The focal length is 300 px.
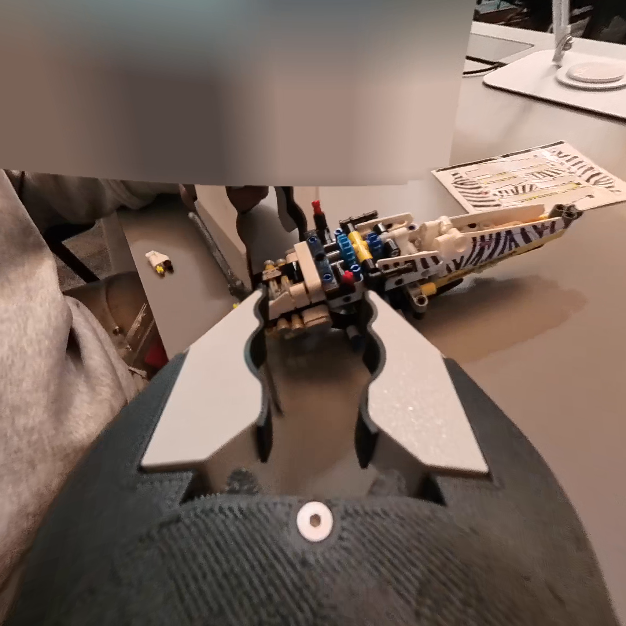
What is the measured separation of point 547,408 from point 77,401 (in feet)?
0.986

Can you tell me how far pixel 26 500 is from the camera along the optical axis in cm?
16.7

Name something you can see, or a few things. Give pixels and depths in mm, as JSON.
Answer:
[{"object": "sticker sheet", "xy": [536, 179], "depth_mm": 283}, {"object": "model", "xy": [402, 255], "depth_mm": 174}]

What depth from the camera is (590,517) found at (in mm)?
132

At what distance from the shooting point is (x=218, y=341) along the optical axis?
0.097 meters

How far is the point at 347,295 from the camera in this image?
0.163m

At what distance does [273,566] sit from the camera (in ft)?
0.145

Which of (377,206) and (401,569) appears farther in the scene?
(377,206)

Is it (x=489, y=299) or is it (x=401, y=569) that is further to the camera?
(x=489, y=299)

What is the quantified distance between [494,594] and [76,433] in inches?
9.35

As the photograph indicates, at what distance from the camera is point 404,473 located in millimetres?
66

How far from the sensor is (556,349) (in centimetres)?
18.1

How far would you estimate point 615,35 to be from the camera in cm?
178.4

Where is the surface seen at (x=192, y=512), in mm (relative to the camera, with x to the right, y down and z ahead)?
(-21, 34, 51)

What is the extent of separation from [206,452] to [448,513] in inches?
1.92

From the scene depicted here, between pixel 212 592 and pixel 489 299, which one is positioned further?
pixel 489 299

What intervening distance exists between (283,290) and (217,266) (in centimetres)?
10.8

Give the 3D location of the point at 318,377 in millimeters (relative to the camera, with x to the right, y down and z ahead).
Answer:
(4, 41, 188)
